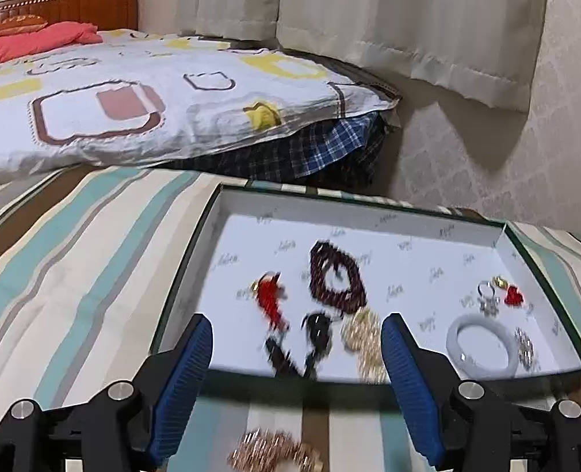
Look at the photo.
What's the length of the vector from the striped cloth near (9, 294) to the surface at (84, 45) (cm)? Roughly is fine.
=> 180cm
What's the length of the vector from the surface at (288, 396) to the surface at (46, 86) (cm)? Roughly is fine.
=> 82cm
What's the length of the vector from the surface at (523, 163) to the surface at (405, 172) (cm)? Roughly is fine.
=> 37cm
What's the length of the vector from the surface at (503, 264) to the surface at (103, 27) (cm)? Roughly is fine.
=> 264cm
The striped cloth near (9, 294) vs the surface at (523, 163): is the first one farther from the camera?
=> No
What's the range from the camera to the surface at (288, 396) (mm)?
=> 195mm
